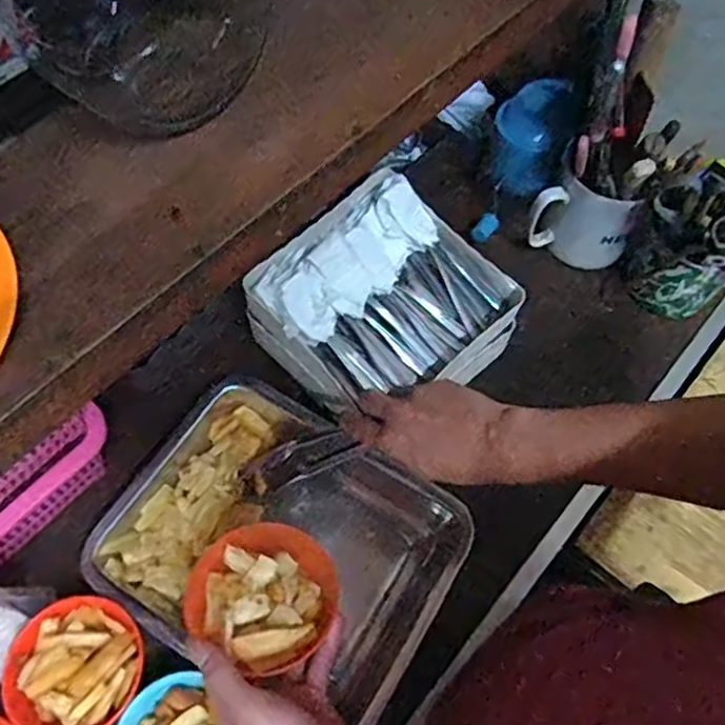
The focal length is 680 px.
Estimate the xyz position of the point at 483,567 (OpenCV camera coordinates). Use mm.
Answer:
(115, 194, 650)

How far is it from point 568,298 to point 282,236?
47.5 centimetres

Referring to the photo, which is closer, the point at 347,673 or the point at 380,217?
the point at 347,673

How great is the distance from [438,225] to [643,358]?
329 millimetres

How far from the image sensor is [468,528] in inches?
25.88

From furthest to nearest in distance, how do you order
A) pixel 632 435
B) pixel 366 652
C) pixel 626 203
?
1. pixel 626 203
2. pixel 366 652
3. pixel 632 435

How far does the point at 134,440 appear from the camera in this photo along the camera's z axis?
67.1cm

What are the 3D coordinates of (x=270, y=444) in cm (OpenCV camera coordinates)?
(-9.5, 8.5, 71.2)

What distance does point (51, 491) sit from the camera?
599mm

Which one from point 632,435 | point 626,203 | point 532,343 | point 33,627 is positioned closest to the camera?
point 632,435

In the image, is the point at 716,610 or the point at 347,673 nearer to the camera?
the point at 716,610

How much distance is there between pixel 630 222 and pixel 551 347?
0.685ft

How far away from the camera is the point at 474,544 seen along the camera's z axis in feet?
2.147

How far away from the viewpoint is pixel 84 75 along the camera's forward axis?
506 millimetres

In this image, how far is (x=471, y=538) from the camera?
0.656 meters

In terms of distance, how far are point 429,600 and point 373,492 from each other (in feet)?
0.374

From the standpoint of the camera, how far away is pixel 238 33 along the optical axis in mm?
511

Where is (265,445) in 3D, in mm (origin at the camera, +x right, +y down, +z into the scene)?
(-101, 86, 710)

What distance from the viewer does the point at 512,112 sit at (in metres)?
0.773

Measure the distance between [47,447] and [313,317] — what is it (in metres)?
0.264

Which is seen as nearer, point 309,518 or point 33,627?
point 33,627

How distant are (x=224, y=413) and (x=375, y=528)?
0.635 ft

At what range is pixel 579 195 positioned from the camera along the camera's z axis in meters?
0.754
